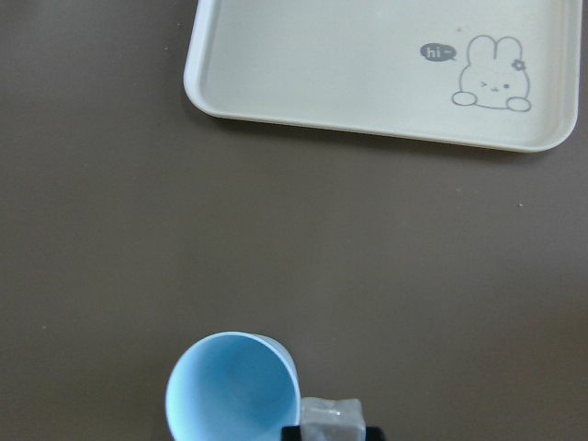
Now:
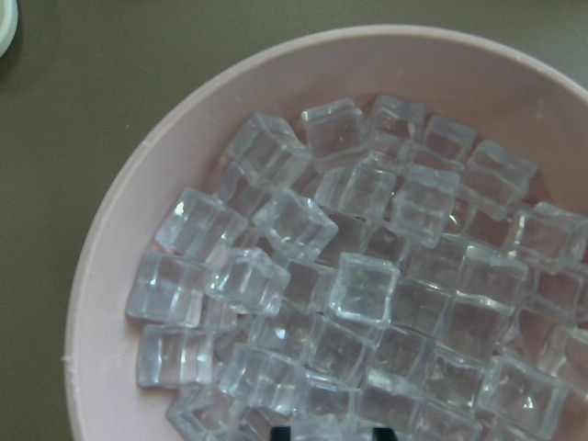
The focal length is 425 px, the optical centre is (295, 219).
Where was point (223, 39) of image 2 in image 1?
out of view
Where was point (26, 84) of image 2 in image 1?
[561, 163]
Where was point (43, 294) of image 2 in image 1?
[541, 312]
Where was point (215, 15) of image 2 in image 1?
out of view
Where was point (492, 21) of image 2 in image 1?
out of view
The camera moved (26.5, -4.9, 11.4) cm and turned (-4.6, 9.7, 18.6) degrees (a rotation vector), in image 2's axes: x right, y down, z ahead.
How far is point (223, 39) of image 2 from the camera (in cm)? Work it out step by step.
In image 1: out of view, so can't triangulate
Depth ≈ 23.6 cm
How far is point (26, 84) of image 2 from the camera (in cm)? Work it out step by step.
In image 1: (561, 163)
Lens distortion: small
Without the rotation = (561, 163) rotated by (4.6, -9.7, -18.6) degrees = (441, 68)
Disparity in x = 441 - 26 = 415 px
Pixels from centre = 441 - 295 = 146 px
Depth = (focal length × move right - pixels from centre × move ahead) / disparity = (425 × 26.5 - 146 × 11.4) / 415 = (11262.5 - 1664.4) / 415 = 9598.1 / 415 = 23.1 cm
